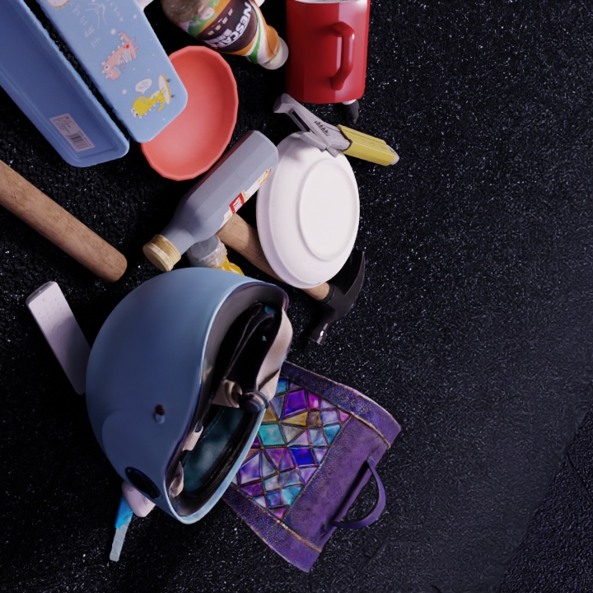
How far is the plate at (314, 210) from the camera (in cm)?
87.2
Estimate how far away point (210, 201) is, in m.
0.730
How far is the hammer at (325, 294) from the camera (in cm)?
91.6
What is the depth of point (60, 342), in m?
0.713
